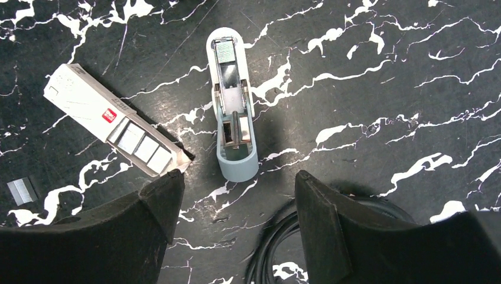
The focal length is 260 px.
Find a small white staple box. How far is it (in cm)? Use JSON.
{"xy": [74, 91], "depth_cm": 17.6}
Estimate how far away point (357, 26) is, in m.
0.191
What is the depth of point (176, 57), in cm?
19.3
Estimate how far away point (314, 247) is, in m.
0.104
